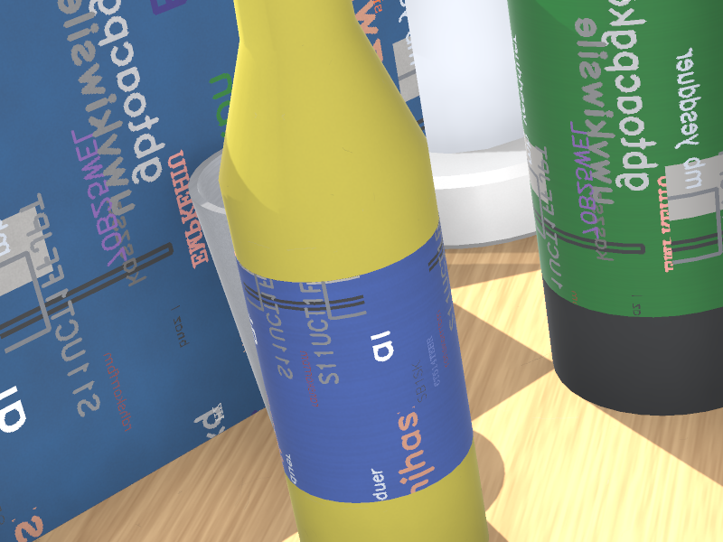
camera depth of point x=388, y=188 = 42.8 cm
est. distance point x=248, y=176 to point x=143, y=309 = 13.5 cm
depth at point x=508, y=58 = 67.6 cm
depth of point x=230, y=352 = 58.1 cm
